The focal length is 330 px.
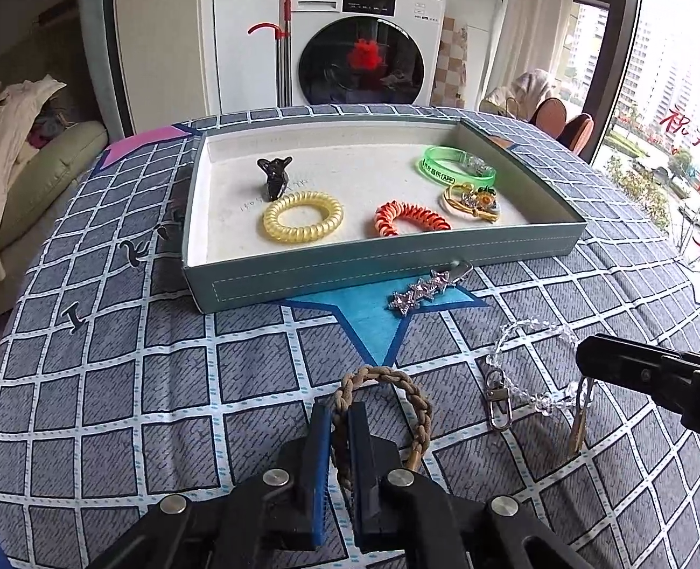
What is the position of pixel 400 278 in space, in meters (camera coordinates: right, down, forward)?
(0.030, -0.004, 0.200)

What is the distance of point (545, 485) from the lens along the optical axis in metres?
0.116

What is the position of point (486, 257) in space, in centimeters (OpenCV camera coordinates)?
(9.2, -2.0, 21.1)

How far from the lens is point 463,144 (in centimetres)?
35.5

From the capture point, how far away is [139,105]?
77.7 centimetres

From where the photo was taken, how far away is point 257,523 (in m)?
0.056

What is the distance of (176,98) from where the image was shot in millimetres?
805

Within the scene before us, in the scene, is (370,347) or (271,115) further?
(271,115)

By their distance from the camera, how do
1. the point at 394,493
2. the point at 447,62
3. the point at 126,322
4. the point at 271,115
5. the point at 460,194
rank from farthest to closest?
1. the point at 447,62
2. the point at 271,115
3. the point at 460,194
4. the point at 126,322
5. the point at 394,493

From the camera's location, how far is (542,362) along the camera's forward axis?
166mm

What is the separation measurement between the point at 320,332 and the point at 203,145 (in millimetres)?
223

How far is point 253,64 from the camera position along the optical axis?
1.037 m

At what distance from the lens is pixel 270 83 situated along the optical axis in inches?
43.64

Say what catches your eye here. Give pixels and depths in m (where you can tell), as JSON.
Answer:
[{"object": "light green sofa", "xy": [40, 185]}, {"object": "white front-loading washing machine", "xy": [364, 49], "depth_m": 1.040}]

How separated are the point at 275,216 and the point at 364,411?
0.157 m

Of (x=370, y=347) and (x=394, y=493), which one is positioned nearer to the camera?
(x=394, y=493)

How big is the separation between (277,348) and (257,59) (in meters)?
1.284

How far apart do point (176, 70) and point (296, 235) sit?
94.4 cm
